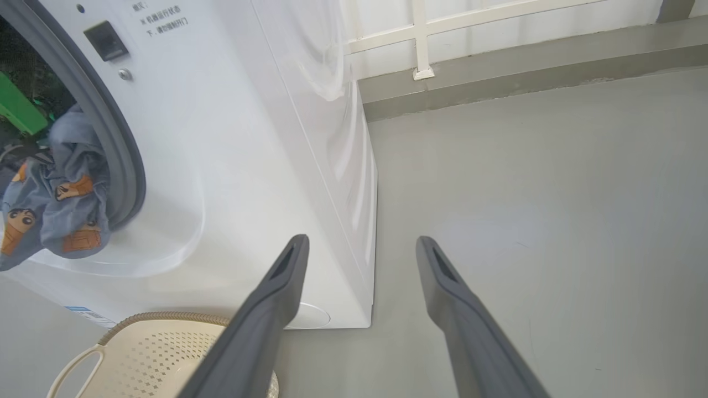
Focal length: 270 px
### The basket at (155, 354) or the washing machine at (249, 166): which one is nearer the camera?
That's the washing machine.

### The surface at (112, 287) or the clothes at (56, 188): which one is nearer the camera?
That's the clothes at (56, 188).

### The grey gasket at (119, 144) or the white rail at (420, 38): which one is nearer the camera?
That's the grey gasket.

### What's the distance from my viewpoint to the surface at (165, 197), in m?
The surface at (165, 197) sits about 0.260 metres away.

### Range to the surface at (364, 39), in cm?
74.6 centimetres, roughly.

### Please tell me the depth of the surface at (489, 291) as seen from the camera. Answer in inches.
16.0 inches.

